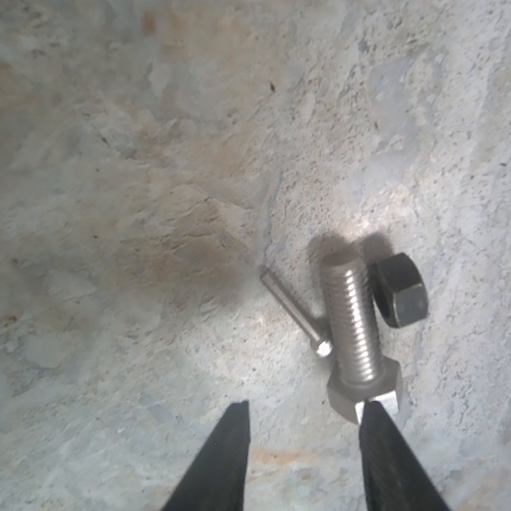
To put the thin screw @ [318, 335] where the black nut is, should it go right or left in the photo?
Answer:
right
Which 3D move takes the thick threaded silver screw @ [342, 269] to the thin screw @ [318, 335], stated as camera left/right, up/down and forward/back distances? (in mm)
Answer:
7 millimeters left, 23 millimeters down and 11 millimeters forward
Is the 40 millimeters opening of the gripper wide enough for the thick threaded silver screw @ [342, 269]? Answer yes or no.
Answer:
yes
